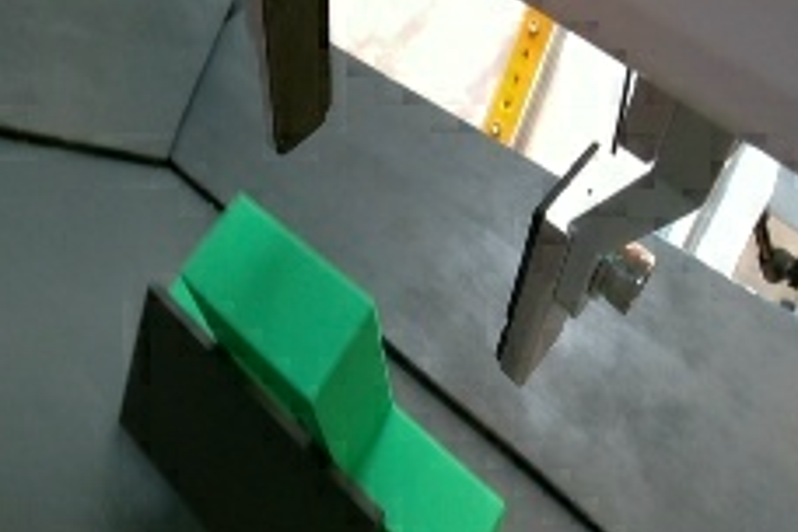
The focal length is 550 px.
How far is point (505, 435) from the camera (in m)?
0.39
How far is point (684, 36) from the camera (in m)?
0.06
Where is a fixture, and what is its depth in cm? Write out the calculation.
Pixel: (250, 488)
Edges: (201, 518), (388, 372)
Apparent size = √((388 - 201)² + (518 - 372)²) = 237 px
Actual size ≈ 8.6 cm
Depth = focal length · actual size / apparent size = 550 · 8.6 / 237 = 20.0 cm
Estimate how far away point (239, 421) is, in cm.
19.9
